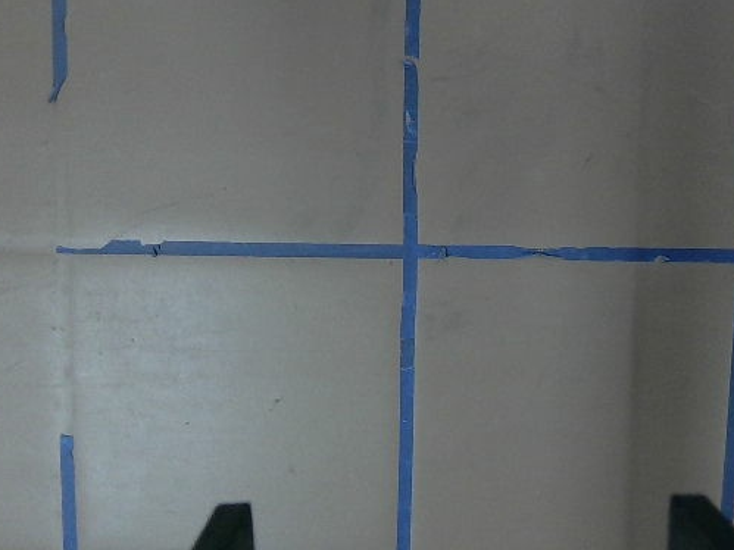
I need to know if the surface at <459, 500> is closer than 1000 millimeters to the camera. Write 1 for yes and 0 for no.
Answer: 1
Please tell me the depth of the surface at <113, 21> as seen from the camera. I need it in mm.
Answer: 473
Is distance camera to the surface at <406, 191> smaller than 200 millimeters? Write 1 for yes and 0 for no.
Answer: 0
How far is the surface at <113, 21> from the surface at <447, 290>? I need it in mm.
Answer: 295
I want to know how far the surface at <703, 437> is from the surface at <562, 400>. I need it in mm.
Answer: 106
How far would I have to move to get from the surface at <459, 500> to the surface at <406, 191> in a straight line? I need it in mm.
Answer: 227
